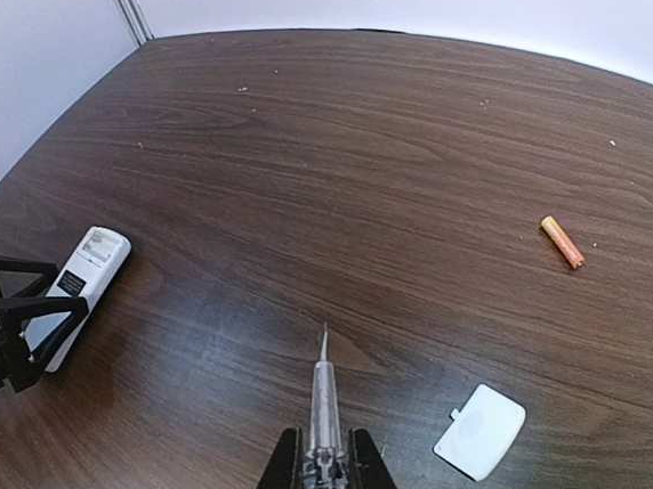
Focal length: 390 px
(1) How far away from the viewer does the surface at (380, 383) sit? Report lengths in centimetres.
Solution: roughly 21.8 cm
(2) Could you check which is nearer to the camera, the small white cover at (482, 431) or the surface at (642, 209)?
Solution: the small white cover at (482, 431)
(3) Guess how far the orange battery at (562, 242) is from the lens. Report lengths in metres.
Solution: roughly 0.242 m
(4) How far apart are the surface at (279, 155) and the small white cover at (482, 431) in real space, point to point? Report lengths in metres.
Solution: roughly 0.280 m
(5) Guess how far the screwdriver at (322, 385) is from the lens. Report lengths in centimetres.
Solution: roughly 10.9 cm
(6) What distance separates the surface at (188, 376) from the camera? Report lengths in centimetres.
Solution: roughly 23.8 cm
